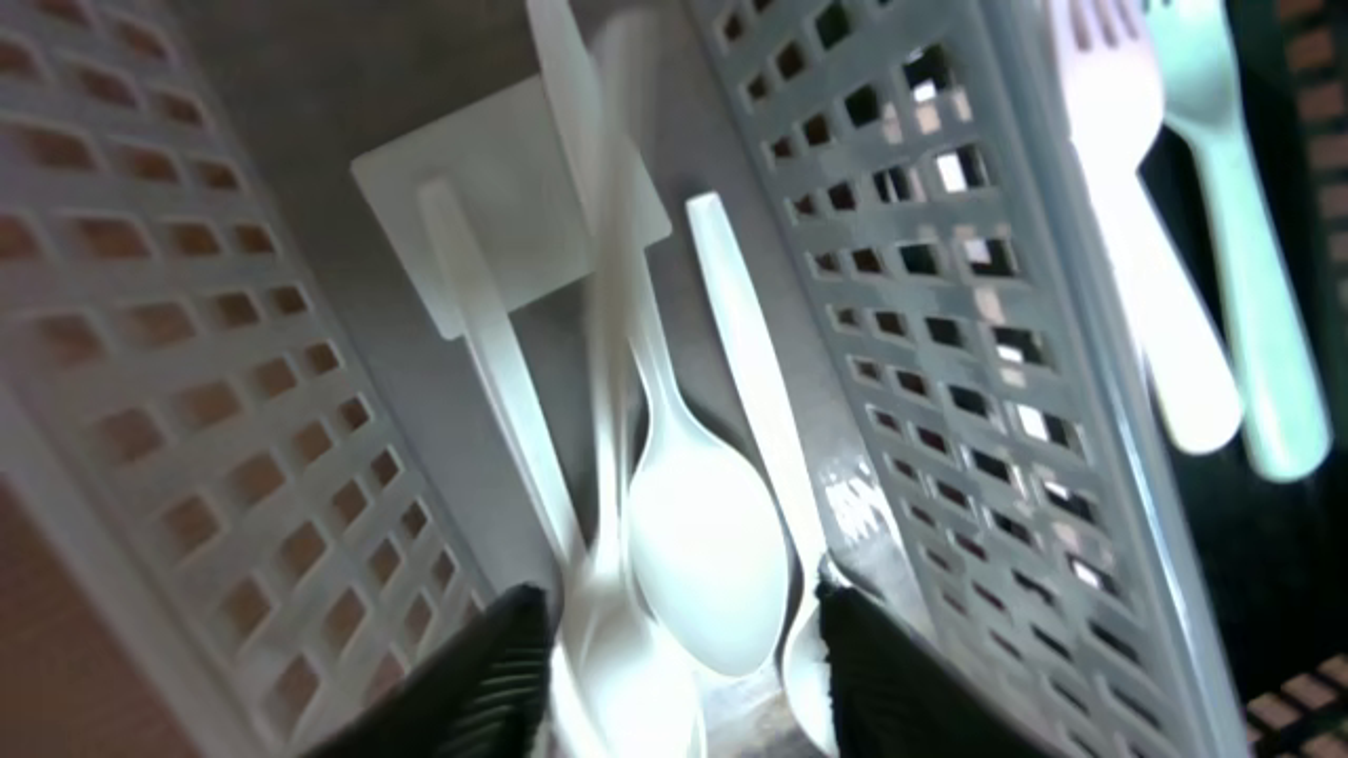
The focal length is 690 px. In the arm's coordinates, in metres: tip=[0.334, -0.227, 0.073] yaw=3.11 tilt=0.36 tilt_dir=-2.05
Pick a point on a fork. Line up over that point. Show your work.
Fork: pixel (1275, 365)
Going straight down, the gripper lands at: (624, 472)
Gap right in the image ≈ 0.173 m
Gap up in the image ≈ 0.027 m
Image right, in the arm's axes = (cos(yaw), sin(yaw)) = (cos(3.11), sin(3.11)) = (-1.000, 0.032)
Image up, in the arm's axes = (-sin(yaw), cos(yaw)) = (-0.032, -1.000)
Move = gap right × image right + gap up × image up = 0.173 × (-1.000, 0.032) + 0.027 × (-0.032, -1.000) = (-0.174, -0.021) m
Target = tip + move = (0.334, -0.227) + (-0.174, -0.021) = (0.160, -0.248) m
Distance to move = √((-0.174)² + (-0.021)²) = 0.175 m
Already lined up (within 0.02 m)? 0.175 ≥ 0.02, so no
